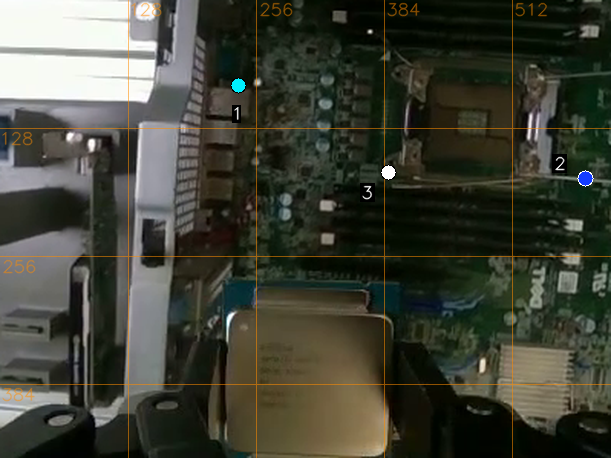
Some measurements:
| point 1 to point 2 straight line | 226 mm |
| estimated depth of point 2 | 387 mm |
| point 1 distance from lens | 381 mm |
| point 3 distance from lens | 388 mm |
